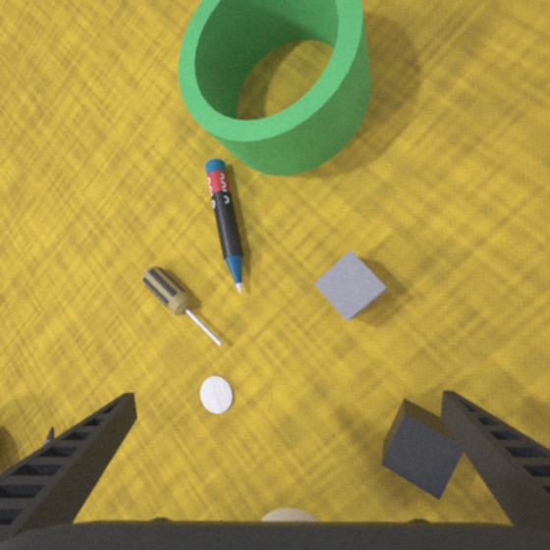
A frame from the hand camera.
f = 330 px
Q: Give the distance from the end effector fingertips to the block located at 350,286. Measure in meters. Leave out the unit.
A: 0.073
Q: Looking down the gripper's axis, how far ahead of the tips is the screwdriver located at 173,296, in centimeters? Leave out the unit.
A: 10.5
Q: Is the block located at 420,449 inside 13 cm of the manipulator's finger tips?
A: Yep
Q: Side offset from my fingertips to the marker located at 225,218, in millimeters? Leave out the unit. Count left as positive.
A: +37
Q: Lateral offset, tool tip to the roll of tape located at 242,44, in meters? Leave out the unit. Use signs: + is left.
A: +0.027
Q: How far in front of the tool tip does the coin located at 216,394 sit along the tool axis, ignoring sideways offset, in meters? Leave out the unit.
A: 0.090
